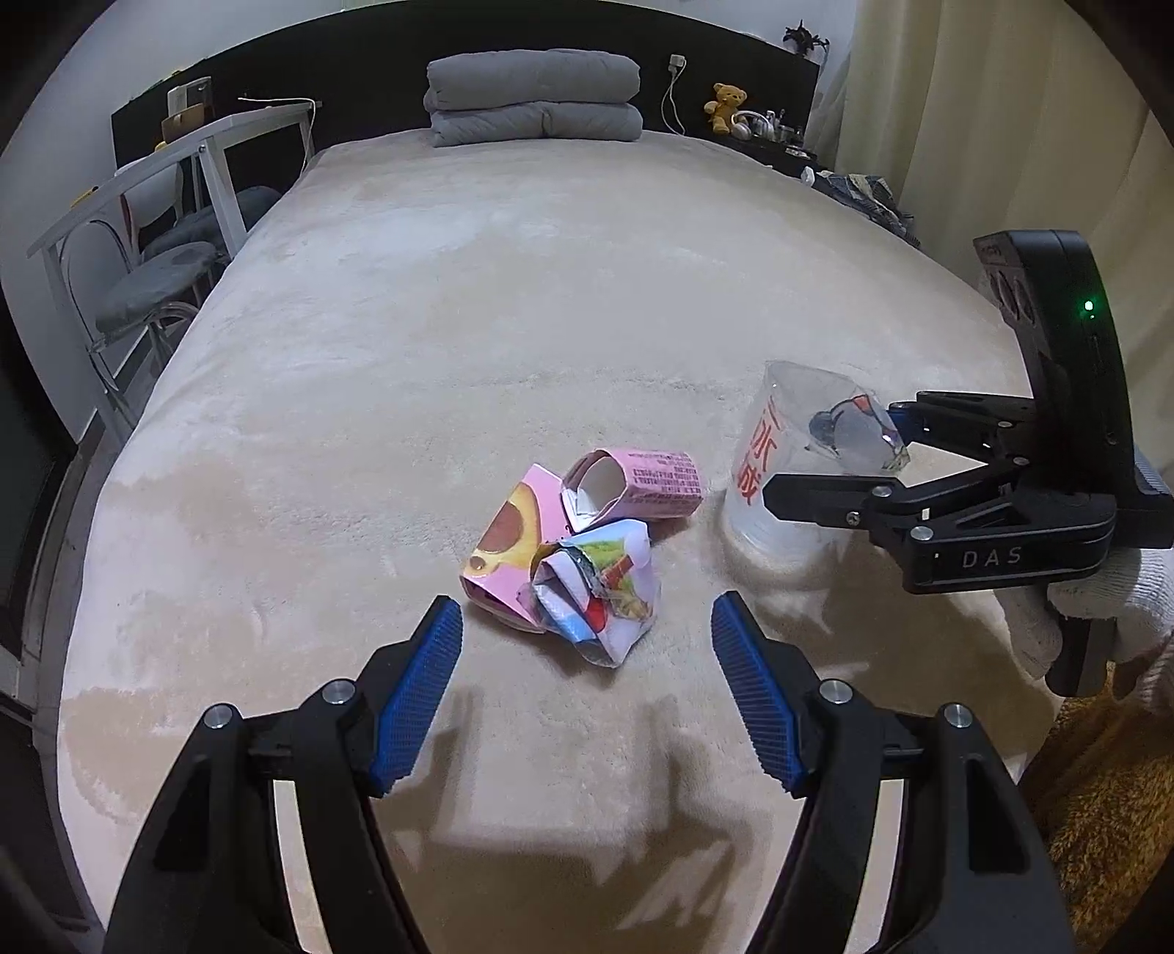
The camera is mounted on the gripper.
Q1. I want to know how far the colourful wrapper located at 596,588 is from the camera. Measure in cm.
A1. 14.9 centimetres

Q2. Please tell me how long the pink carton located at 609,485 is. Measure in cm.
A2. 6.1 centimetres

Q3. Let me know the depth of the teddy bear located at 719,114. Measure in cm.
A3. 136.3 centimetres

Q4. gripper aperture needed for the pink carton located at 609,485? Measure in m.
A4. 0.027 metres

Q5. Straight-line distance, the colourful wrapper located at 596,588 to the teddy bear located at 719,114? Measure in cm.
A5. 209.2 centimetres

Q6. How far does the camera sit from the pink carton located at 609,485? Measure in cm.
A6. 17.2 centimetres

